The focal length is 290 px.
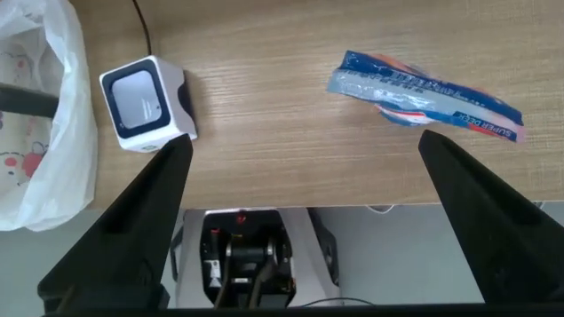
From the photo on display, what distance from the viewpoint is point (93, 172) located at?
43.7cm

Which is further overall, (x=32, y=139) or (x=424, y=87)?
(x=32, y=139)

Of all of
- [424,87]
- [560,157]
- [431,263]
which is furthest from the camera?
[431,263]

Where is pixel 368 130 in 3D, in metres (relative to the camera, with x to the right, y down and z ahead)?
(0.105, -0.035, 0.351)

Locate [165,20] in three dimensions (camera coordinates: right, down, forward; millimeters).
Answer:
(-171, -203, 418)

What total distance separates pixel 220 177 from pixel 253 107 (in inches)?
4.07

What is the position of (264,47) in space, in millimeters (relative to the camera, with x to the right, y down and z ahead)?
(-24, -150, 384)

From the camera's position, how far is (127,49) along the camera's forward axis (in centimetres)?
43.2

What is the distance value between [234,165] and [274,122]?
0.08 metres

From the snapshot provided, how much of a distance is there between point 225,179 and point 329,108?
166mm

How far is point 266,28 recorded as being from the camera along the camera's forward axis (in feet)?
1.26

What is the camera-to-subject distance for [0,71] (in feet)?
1.50

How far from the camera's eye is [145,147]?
0.39 meters

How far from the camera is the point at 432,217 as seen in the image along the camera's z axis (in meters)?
1.09

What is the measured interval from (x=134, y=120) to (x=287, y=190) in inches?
8.47

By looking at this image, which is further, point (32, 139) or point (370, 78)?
point (32, 139)

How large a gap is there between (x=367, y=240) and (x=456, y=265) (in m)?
0.33

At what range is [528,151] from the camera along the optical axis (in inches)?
12.44

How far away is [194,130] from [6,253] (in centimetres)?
166.9

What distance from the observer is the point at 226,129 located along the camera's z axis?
39.2 cm

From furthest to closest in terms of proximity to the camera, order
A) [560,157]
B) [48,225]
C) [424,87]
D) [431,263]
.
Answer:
1. [431,263]
2. [48,225]
3. [560,157]
4. [424,87]

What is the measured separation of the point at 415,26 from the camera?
1.122 ft

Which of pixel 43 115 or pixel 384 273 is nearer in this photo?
pixel 43 115
